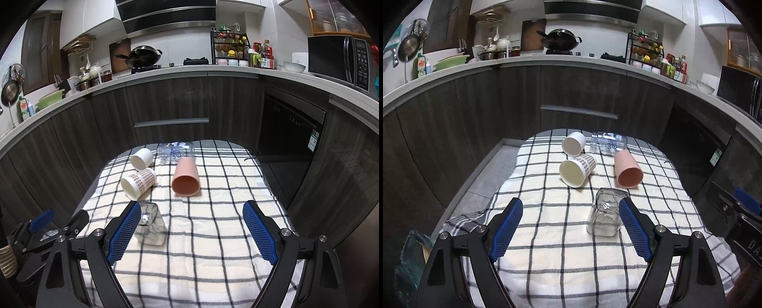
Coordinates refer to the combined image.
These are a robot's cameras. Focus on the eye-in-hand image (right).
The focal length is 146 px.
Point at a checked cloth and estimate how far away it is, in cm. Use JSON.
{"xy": [549, 249], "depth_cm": 23.6}
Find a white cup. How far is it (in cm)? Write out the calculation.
Position in the image: (573, 143)
Edges: (565, 153), (583, 134)
Apparent size = √((583 − 565)² + (153 − 134)²) = 26 px
True size ≈ 8.4 cm
Distance from the camera = focal length × true size ÷ apparent size = 146 × 8.4 ÷ 26 = 47.2 cm
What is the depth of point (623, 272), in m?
0.200
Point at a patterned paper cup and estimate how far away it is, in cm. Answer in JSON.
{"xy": [576, 169], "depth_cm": 34.5}
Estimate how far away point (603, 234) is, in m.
0.264
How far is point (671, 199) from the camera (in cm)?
35.1
